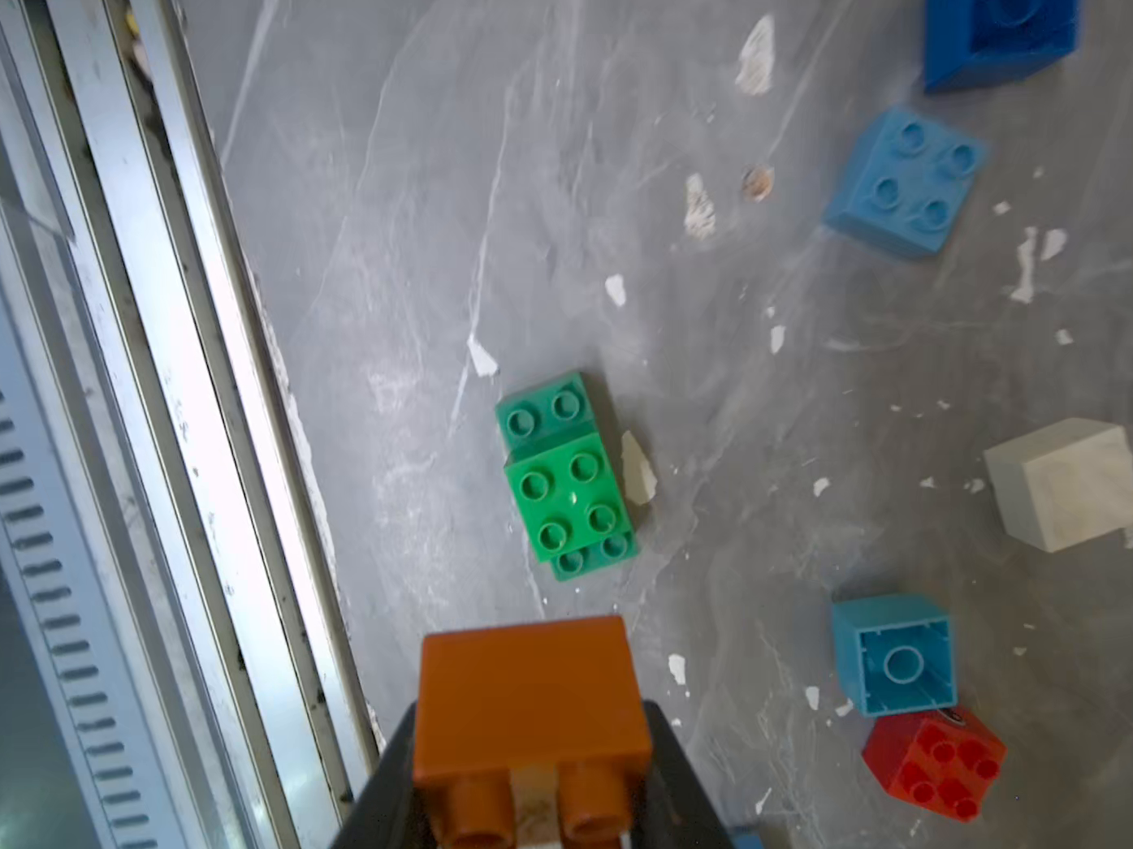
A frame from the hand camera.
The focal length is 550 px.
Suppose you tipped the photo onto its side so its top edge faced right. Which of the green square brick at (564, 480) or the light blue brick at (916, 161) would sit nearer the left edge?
the green square brick

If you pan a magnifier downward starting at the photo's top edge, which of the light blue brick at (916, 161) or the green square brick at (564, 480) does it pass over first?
the light blue brick

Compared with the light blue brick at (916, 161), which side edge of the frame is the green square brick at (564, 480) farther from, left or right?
right

